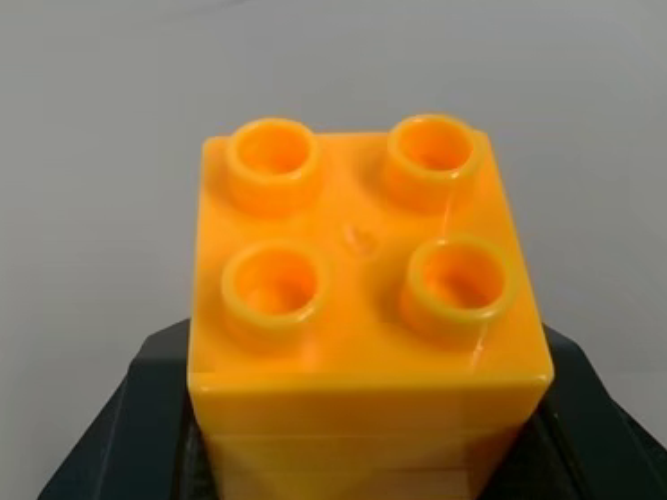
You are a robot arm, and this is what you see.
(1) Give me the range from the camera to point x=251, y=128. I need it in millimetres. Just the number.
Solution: 77
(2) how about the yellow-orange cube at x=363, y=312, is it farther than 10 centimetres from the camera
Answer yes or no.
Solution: No
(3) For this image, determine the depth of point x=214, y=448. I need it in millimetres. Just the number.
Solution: 71
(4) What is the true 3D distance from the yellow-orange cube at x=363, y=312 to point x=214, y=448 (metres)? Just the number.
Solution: 0.021
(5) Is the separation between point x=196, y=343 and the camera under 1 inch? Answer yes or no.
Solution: No
